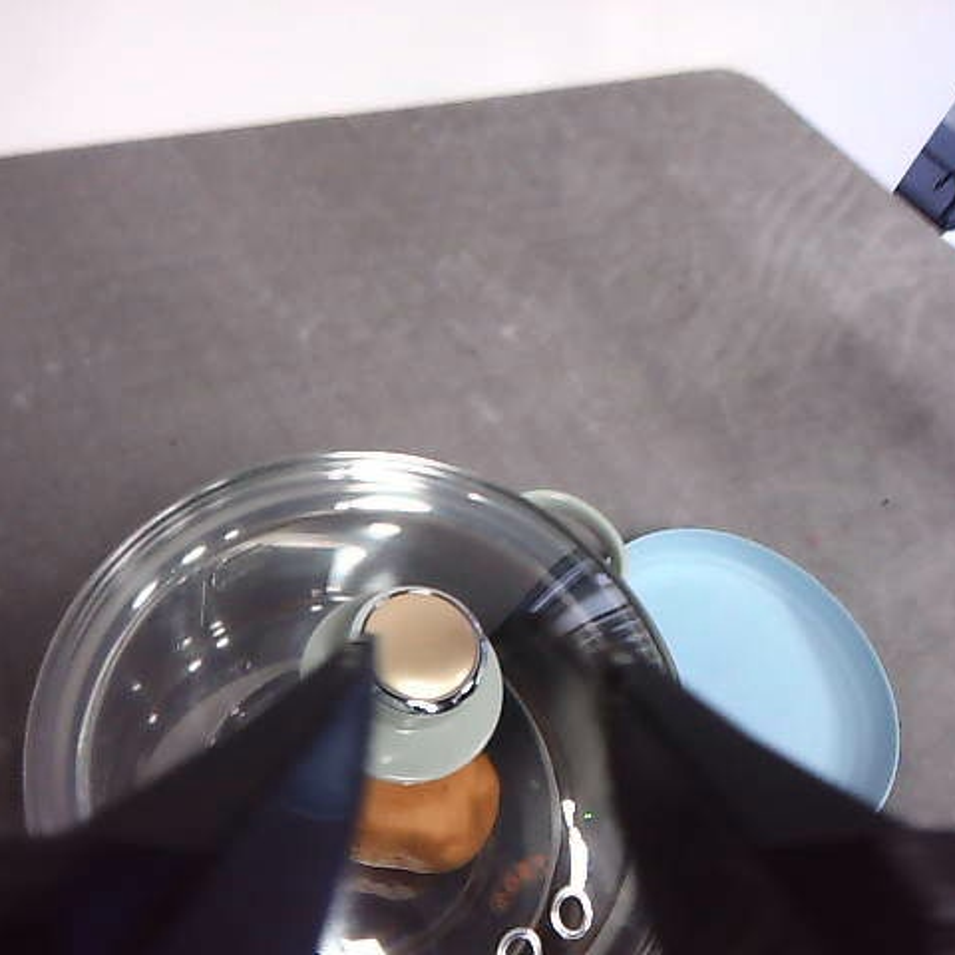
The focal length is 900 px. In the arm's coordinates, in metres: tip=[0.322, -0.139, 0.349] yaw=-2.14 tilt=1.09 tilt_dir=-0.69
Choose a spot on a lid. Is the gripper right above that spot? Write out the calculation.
Lid: pixel (211, 597)
Going straight down, the gripper lands: below the image
Error right in the image ≈ -0.064 m
Error up in the image ≈ 0.133 m
Image right, in the arm's axes = (cos(yaw), sin(yaw)) = (cos(-2.14), sin(-2.14)) = (-0.539, -0.842)
Image up, in the arm's axes = (-sin(yaw), cos(yaw)) = (0.842, -0.539)
Move = error right · image right + error up · image up = -0.064 · (-0.539, -0.842) + 0.133 · (0.842, -0.539) = (0.146, -0.018) m
New position = tip + move = (0.322, -0.139) + (0.146, -0.018) = (0.468, -0.157) m
Distance to move = √(0.146² + (-0.018)²) = 0.147 m
Lined up (within 0.02 m)? 0.147 ≥ 0.02, so no
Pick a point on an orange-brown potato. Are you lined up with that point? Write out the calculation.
Orange-brown potato: pixel (424, 822)
Going straight down, the gripper lands: below the image
Error right in the image ≈ 0.028 m
Error up in the image ≈ 0.057 m
Image right, in the arm's axes = (cos(yaw), sin(yaw)) = (cos(-2.14), sin(-2.14)) = (-0.539, -0.842)
Image up, in the arm's axes = (-sin(yaw), cos(yaw)) = (0.842, -0.539)
Move = error right · image right + error up · image up = 0.028 · (-0.539, -0.842) + 0.057 · (0.842, -0.539) = (0.033, -0.054) m
New position = tip + move = (0.322, -0.139) + (0.033, -0.054) = (0.355, -0.193) m
Distance to move = √(0.033² + (-0.054)²) = 0.063 m
Lined up (within 0.02 m)? 0.063 ≥ 0.02, so no
